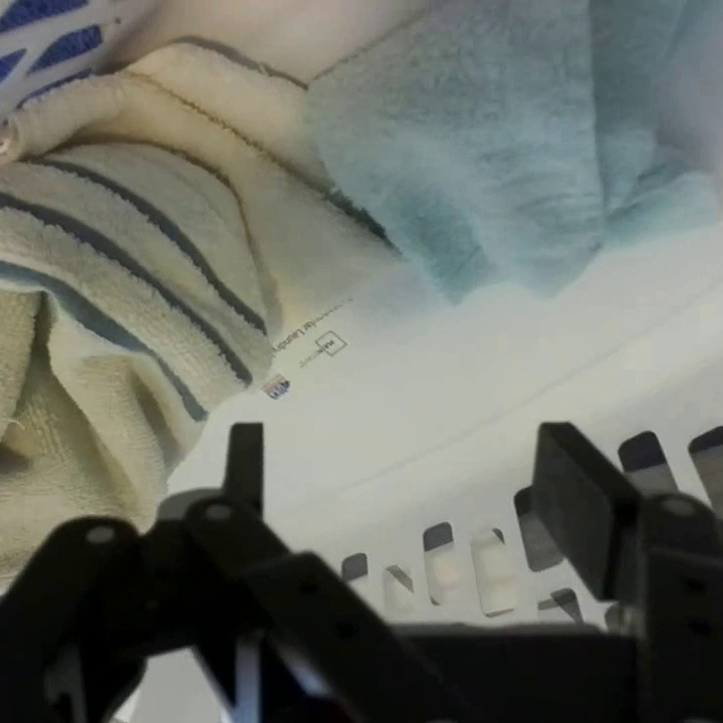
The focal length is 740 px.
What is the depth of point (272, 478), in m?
0.44
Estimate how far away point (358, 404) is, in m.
0.40
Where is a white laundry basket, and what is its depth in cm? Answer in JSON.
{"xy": [415, 390], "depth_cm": 38.6}
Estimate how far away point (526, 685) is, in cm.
8.6
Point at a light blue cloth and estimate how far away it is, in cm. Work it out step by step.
Location: (482, 122)
Edges: (331, 173), (657, 122)
Size in pixels = √((657 - 331)² + (173 - 122)²) = 330 px
Real size ≈ 11.4 cm
Distance = focal length · real size / size in pixels = 740 · 11.4 / 330 = 25.6 cm
